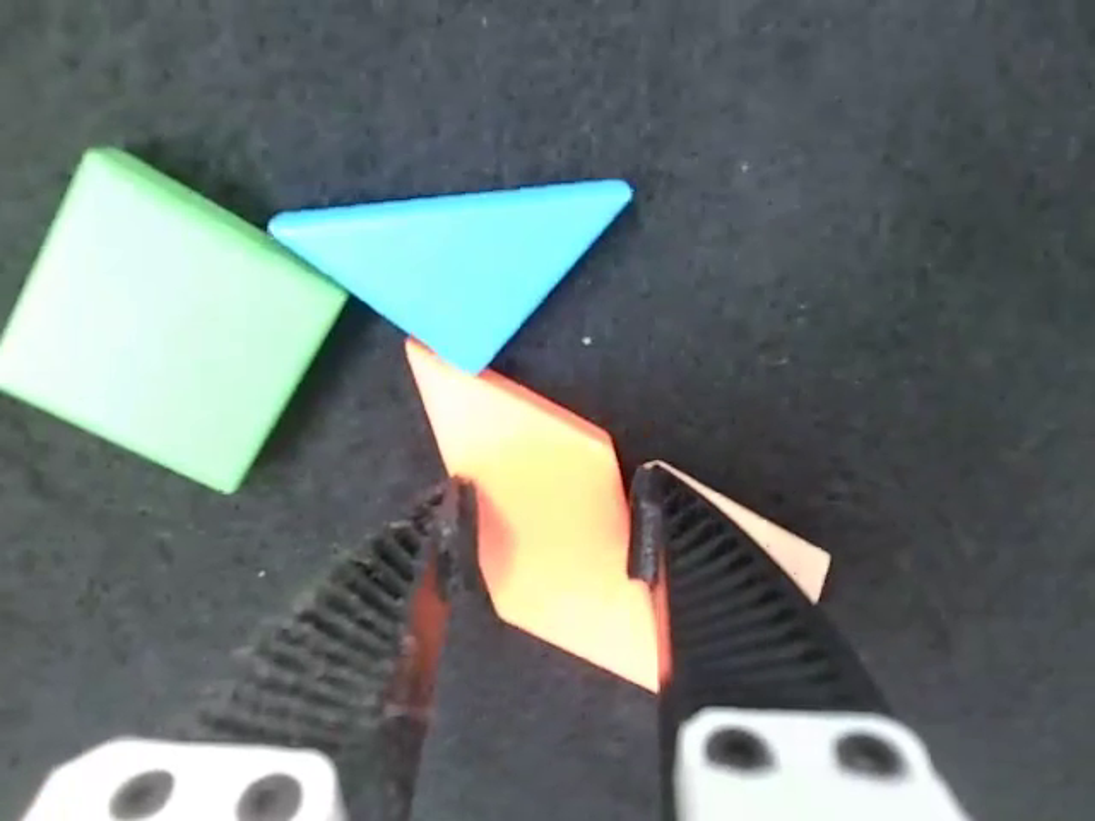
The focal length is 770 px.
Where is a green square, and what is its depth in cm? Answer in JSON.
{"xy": [163, 315], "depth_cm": 10.3}
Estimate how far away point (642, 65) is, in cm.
10.7
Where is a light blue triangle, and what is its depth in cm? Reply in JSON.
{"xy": [464, 255], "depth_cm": 10.4}
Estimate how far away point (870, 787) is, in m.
0.073
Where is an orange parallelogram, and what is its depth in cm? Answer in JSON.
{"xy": [539, 496], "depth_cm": 12.1}
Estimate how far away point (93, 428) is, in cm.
10.8
